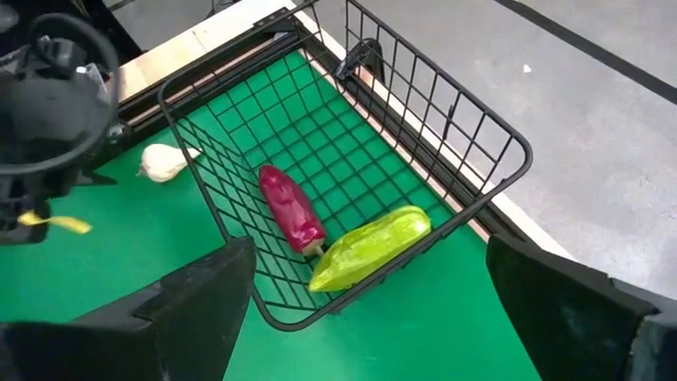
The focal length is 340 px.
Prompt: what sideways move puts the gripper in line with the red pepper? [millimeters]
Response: left by 71 mm

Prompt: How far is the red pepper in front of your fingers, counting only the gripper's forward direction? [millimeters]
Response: ~244 mm

